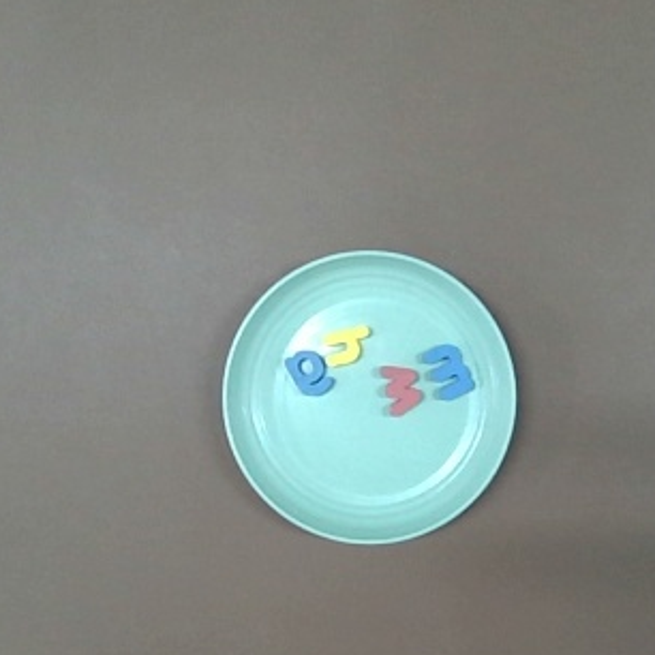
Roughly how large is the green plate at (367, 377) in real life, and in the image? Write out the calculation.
Actual span ~ 19.9 cm
Edges: (369, 251), (369, 542)
Apparent span = 542 - 251 = 291 px
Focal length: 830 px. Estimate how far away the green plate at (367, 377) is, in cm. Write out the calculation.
Distance from the camera = focal length * actual span / apparent span = 830 * 19.9 / 291 = 56.8 cm
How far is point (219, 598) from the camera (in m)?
0.607
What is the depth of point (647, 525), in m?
0.596
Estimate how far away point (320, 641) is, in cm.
61.0
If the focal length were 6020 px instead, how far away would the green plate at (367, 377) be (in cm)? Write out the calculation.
Distance from the camera = focal length * actual span / apparent span = 6020 * 19.9 / 291 = 411.7 cm
